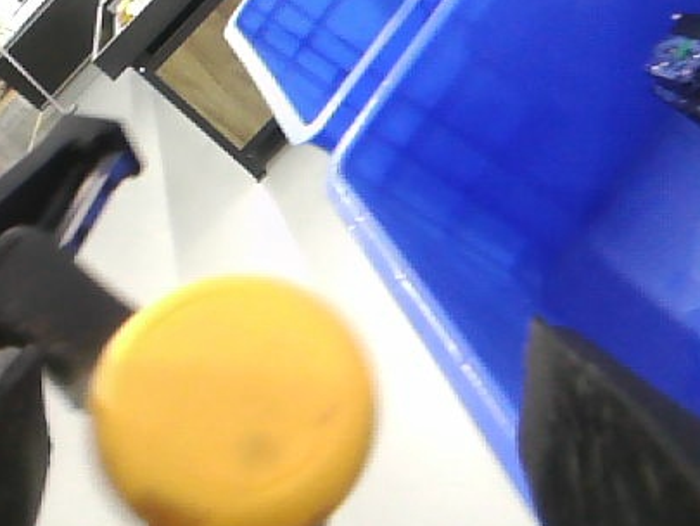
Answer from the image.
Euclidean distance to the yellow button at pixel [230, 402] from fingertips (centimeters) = 1
